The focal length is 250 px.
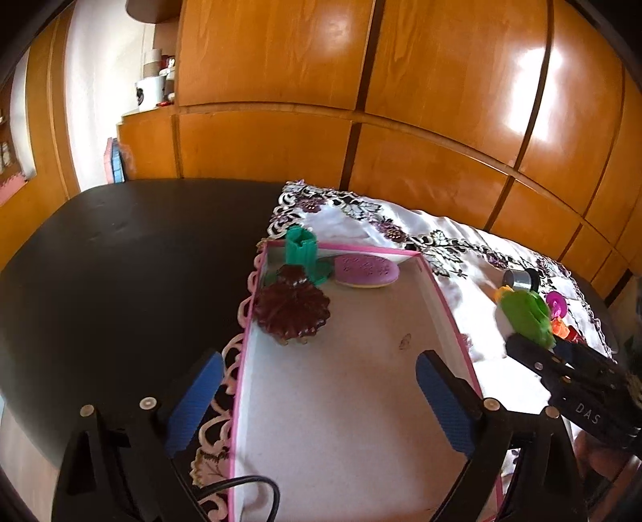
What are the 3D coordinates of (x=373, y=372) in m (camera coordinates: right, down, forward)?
(0.047, 0.080, 0.200)

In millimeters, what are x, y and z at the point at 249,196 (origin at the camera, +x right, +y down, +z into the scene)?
(-125, -151, 413)

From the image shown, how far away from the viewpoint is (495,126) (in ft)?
1.113

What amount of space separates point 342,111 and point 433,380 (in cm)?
46.8

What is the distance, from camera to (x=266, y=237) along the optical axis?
326mm

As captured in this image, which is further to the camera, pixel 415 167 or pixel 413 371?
pixel 415 167

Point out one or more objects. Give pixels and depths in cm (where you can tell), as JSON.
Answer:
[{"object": "dark tabletop", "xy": [120, 273], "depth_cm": 24.7}, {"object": "black cable", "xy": [256, 478]}, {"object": "dark brown scalloped dish", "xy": [292, 309], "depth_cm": 19.7}]

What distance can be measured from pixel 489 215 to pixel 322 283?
0.503 m

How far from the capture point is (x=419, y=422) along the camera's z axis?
16.7 cm

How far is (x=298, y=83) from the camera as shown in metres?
0.345

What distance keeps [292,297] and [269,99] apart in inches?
15.88

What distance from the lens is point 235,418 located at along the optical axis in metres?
0.135

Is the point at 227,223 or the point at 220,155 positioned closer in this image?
the point at 227,223

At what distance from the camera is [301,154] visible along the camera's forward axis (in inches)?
17.74

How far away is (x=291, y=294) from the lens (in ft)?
0.653

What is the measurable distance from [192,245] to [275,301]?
0.180 m

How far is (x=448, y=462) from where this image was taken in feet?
0.456

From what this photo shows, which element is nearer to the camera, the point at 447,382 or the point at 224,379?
the point at 447,382
